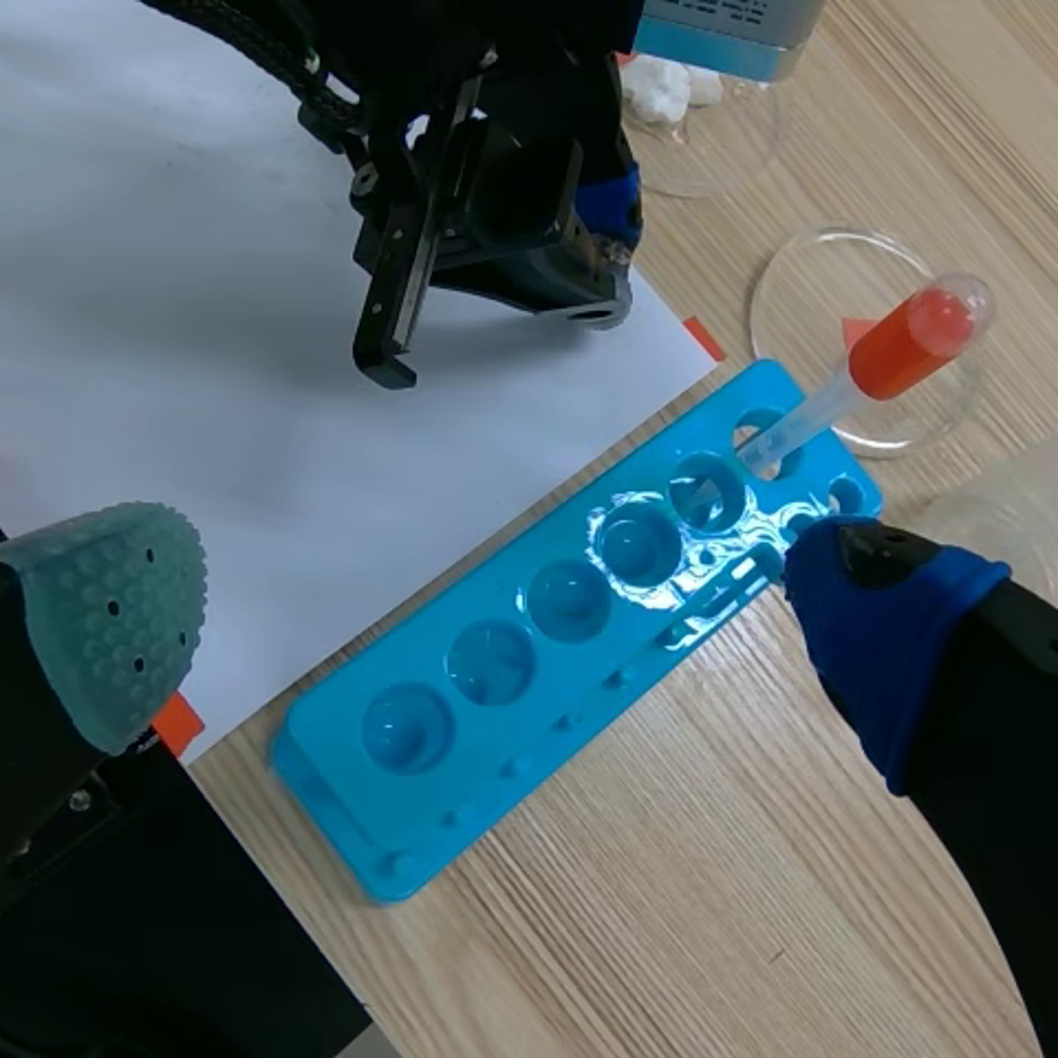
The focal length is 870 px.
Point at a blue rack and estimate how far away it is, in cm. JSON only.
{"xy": [567, 664], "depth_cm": 22.1}
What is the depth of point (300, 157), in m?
0.287
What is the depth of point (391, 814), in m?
0.206
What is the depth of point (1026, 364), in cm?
34.4
